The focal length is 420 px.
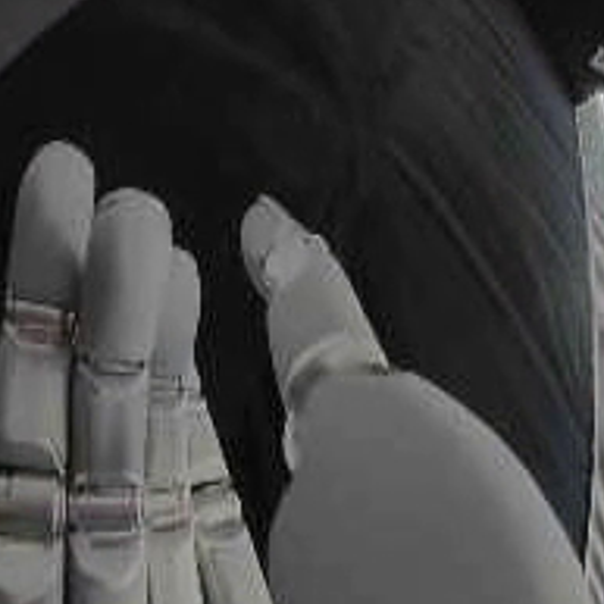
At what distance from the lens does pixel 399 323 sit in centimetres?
82.8

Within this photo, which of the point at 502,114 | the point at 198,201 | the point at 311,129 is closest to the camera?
the point at 198,201

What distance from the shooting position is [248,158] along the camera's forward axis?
2.393ft

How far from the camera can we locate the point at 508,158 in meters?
1.38

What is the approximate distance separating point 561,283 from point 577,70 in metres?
1.81

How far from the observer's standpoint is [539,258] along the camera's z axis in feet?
4.28

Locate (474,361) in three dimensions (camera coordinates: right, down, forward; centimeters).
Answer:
(40.5, 10.1, 94.2)

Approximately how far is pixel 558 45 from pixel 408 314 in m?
2.52

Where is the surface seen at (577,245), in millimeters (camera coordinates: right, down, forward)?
(1157, -234, 1584)

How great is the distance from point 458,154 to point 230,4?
696 mm

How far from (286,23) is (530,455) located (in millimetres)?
1034

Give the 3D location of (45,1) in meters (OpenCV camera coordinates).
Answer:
(-0.189, -0.194, 0.265)

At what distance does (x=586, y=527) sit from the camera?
3.522 ft

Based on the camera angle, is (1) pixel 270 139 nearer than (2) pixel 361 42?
Yes

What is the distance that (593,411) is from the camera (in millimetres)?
1284

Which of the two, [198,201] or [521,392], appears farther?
[521,392]

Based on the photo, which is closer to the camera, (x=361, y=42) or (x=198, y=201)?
(x=198, y=201)

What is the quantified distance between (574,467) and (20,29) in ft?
4.83

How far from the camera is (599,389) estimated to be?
130.7 centimetres

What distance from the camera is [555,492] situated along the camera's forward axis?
3.333 feet

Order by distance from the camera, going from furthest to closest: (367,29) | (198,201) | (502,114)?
(502,114) > (367,29) > (198,201)

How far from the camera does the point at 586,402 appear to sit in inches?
49.79

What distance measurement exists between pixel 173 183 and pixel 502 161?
1.14 meters
